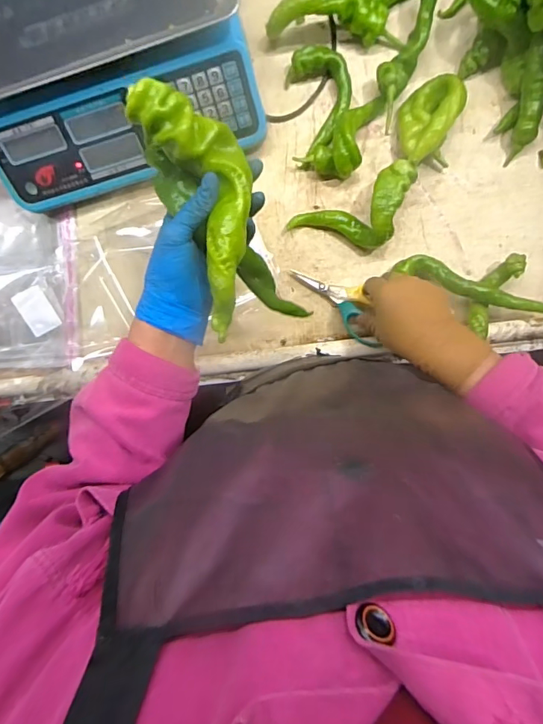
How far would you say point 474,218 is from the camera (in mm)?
579

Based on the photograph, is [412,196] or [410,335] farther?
[412,196]

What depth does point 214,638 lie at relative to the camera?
0.711ft

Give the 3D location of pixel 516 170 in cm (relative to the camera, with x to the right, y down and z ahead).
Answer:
(30.6, -23.9, 57.1)

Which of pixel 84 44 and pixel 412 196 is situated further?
pixel 412 196

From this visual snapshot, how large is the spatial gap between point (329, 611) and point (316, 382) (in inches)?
8.83

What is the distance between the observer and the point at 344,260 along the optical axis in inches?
23.32

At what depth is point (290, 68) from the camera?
570 millimetres

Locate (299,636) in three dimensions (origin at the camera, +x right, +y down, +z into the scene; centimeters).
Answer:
(1.3, 12.6, 20.9)

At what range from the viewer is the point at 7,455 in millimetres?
1011

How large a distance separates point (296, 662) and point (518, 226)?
56.9 centimetres

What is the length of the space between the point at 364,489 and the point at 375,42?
22.30 inches

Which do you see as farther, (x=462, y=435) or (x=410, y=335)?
(x=410, y=335)

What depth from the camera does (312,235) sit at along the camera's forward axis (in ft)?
1.95

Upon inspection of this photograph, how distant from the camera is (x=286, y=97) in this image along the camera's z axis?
0.57m

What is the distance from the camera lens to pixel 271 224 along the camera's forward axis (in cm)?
59.6

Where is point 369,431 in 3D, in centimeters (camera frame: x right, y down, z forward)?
(6.7, 4.8, 31.2)

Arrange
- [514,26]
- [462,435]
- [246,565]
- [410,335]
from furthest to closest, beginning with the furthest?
1. [514,26]
2. [410,335]
3. [462,435]
4. [246,565]

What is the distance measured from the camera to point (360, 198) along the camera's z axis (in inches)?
23.12

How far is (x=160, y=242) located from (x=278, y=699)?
12.72 inches

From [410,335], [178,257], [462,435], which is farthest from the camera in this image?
[410,335]

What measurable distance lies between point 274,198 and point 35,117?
0.29m

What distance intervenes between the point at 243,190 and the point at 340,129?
9.03 inches
